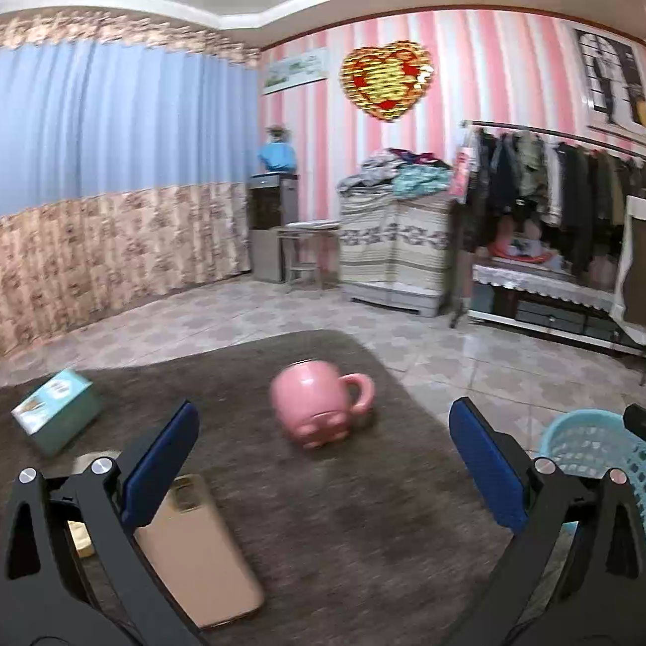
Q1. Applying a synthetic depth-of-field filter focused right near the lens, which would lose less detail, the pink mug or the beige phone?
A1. the beige phone

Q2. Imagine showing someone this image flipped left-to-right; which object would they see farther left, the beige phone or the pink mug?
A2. the pink mug

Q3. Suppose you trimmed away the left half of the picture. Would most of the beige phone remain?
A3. no

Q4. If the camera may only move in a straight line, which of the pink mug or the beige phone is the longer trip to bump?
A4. the pink mug

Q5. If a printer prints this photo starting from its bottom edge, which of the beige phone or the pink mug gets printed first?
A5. the beige phone

